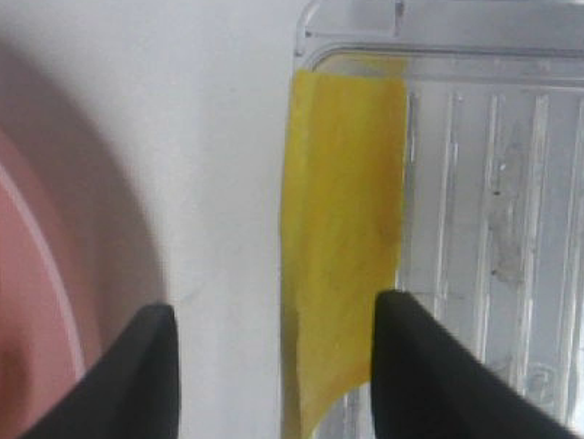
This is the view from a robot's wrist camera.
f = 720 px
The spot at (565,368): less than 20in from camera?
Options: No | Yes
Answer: Yes
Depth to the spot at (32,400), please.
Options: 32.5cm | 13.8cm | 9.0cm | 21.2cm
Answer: 21.2cm
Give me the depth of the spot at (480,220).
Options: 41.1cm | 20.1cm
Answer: 20.1cm
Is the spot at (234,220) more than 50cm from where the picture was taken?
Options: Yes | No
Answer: No
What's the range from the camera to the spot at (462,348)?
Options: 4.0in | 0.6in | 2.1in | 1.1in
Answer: 4.0in
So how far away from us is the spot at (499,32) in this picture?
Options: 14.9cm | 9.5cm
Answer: 14.9cm
